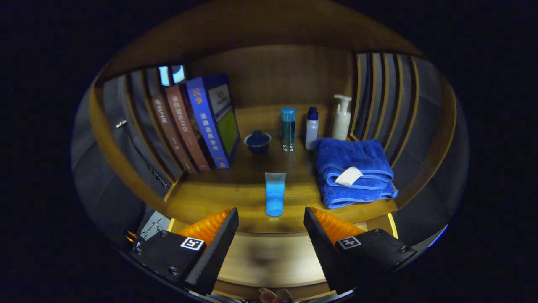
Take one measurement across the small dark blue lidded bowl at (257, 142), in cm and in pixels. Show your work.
Actual span: about 6.5 cm
Edges: (245, 137), (268, 146)
Apparent span = sqrt((268 - 245)^2 + (146 - 137)^2) = 25 px
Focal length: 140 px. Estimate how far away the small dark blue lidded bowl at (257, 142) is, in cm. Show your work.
Distance from the camera = focal length * actual span / apparent span = 140 * 6.5 / 25 = 36.4 cm
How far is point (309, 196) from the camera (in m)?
0.256
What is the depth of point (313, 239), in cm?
9.7
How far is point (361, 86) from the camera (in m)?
0.284
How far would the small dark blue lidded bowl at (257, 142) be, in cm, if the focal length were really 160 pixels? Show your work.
Distance from the camera = focal length * actual span / apparent span = 160 * 6.5 / 25 = 41.6 cm
